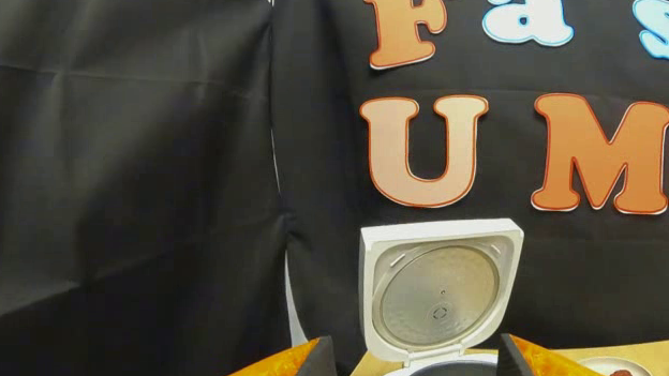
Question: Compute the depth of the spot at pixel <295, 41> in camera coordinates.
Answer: The depth is 1022 millimetres.

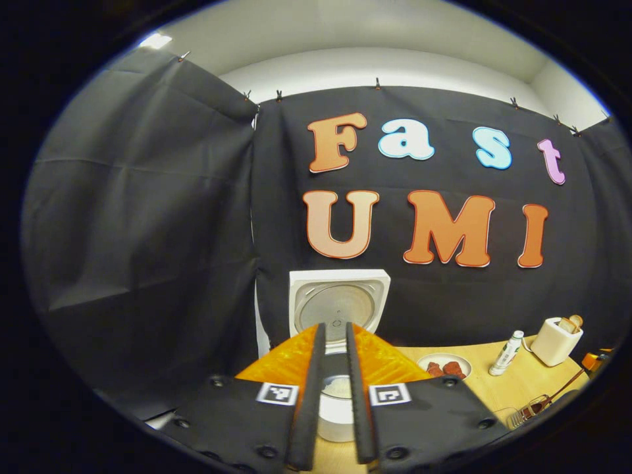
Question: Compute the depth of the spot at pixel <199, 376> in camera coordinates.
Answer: The depth is 594 millimetres.

